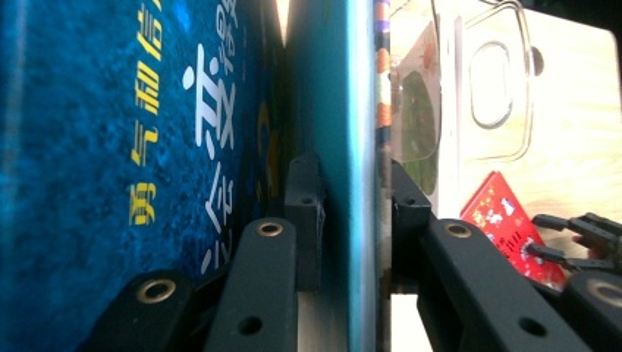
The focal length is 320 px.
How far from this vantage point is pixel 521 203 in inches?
18.70

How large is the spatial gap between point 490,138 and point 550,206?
6.81 inches

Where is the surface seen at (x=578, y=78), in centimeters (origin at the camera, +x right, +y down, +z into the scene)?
(47.0, -17.2, 55.5)

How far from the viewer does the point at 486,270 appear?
0.200ft

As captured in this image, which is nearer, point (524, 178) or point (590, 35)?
point (524, 178)

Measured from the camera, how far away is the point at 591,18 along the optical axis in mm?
1258

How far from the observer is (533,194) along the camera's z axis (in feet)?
1.599

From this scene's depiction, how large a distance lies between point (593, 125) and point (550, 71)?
14.0 cm

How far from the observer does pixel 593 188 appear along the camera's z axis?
55.3 cm

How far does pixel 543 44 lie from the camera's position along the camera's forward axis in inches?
20.59

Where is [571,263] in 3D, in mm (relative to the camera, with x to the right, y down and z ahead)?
(346, 116, 419)

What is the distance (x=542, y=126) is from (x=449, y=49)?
355 millimetres

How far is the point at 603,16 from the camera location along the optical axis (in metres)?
1.224

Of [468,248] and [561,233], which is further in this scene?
[561,233]

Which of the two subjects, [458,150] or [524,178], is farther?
[524,178]

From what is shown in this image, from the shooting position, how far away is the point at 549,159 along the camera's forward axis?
1.670 feet

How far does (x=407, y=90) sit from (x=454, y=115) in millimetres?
75
